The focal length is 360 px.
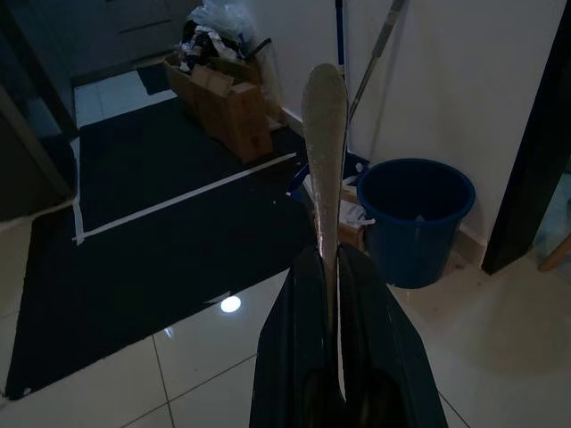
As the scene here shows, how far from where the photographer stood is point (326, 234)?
0.334 feet

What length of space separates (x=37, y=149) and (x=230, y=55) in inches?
33.61

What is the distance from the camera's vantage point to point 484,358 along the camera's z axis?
83.1cm

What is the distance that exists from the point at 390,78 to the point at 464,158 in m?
0.30

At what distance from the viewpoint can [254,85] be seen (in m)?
1.43

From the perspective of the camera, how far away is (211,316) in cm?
100.3

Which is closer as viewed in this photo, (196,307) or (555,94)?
(555,94)

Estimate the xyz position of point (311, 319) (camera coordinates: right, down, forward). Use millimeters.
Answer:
(5, 23, 76)

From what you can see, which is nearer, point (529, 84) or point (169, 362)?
point (529, 84)

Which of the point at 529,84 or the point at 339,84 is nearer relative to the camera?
the point at 339,84

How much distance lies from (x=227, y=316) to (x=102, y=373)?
13.17 inches

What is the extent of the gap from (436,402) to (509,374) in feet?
3.01

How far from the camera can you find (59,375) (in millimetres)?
935

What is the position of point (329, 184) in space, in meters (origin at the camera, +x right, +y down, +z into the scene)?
(0.012, -0.008, 0.107)

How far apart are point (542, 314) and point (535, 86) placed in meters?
0.54

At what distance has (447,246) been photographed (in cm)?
90.2

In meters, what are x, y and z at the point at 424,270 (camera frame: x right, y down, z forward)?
(0.342, 0.153, 0.937)

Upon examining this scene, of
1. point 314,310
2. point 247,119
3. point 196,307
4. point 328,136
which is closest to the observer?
point 314,310

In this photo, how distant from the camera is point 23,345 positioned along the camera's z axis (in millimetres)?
1022

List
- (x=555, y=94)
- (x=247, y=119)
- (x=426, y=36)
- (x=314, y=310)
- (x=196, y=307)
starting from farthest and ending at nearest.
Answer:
1. (x=247, y=119)
2. (x=196, y=307)
3. (x=426, y=36)
4. (x=555, y=94)
5. (x=314, y=310)

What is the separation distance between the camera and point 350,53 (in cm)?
112.7

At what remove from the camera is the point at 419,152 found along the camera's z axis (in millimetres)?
1048

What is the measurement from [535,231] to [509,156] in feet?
0.98
